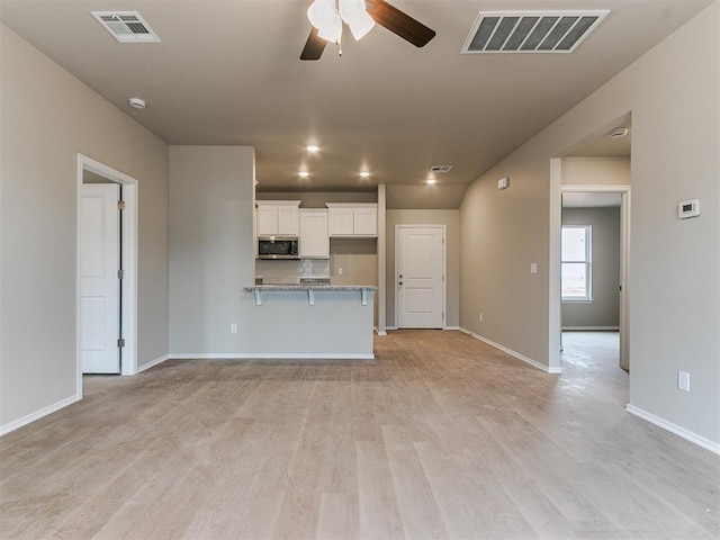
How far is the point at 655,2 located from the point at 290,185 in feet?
18.0

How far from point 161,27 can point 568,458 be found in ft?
12.1

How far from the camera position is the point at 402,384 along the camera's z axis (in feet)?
12.6

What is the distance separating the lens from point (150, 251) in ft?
14.7

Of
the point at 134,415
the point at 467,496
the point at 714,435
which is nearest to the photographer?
the point at 467,496

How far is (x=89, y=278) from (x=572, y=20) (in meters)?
4.81

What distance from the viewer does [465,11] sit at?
2.38 meters

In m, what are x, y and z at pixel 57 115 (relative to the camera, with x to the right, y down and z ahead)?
(-2.38, -1.22, 3.05)

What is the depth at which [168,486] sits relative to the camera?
76.6 inches

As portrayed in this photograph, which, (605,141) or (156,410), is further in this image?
(605,141)

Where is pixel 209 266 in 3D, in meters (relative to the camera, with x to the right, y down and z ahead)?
(-1.91, -0.05, 4.93)

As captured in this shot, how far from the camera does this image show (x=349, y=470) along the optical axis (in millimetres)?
2107

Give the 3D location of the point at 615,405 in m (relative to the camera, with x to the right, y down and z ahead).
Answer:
(2.12, 1.13, 3.21)

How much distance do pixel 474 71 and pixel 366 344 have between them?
3.33 meters

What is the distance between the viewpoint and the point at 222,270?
4.94 m

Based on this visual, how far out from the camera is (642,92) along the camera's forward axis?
2.90m

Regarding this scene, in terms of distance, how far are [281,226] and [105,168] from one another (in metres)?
3.45

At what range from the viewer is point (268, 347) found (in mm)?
4984

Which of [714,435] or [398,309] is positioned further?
[398,309]

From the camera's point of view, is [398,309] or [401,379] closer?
[401,379]

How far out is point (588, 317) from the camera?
26.8ft

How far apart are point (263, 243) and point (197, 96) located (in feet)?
12.2

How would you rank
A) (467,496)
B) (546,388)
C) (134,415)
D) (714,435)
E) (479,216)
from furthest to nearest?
(479,216)
(546,388)
(134,415)
(714,435)
(467,496)
